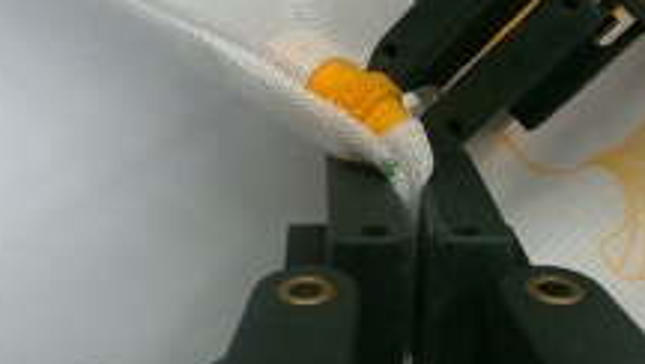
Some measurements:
distance the spot at pixel (249, 55) to the spot at pixel (565, 338) (mm):
50
the spot at pixel (249, 55) distance from lens (mm):
83
measured depth of the spot at pixel (565, 338) (mm):
57
nearest to cam (the spot at pixel (410, 49)|the spot at pixel (85, 76)):
spot at pixel (410, 49)
camera depth of the spot at pixel (443, 267) (mm):
68
Euclidean the spot at pixel (443, 267)–the spot at pixel (589, 117) (mm):
101
camera depth of the spot at pixel (267, 302) (mm):
64
the spot at pixel (589, 117) camera distance (mm):
152
